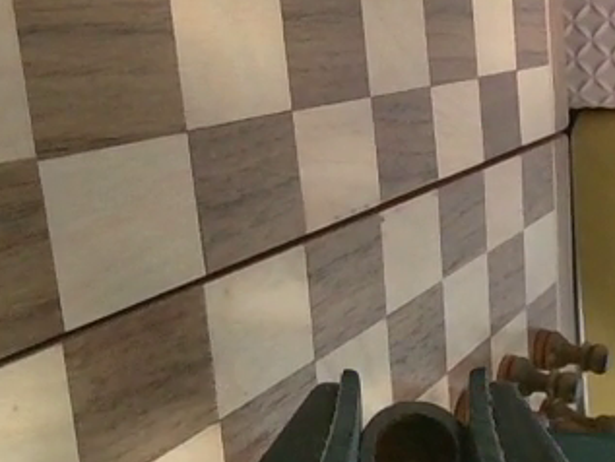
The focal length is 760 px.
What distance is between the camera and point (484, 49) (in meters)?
0.238

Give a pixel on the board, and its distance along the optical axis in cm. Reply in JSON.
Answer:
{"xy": [175, 193], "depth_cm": 14.5}

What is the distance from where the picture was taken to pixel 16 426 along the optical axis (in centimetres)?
12.5

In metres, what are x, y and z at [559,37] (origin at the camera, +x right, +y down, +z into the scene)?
(0.100, -0.076, 0.287)

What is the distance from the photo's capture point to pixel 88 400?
13.5 centimetres

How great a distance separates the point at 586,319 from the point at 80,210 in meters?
0.328

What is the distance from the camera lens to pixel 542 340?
0.947 feet

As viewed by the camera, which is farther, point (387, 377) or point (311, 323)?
point (387, 377)

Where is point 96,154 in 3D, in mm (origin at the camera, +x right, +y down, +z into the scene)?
(-35, -13, 131)

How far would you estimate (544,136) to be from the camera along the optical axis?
11.30 inches

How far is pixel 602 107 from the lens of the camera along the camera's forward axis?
1.220 feet

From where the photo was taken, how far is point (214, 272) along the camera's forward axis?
155 mm

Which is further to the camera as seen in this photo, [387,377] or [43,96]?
[387,377]

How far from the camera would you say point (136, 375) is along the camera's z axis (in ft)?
0.466

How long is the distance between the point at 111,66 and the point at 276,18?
4.4 cm

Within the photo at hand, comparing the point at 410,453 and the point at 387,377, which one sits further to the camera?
the point at 387,377

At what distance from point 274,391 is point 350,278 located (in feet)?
0.112

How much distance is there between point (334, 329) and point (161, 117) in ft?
0.234
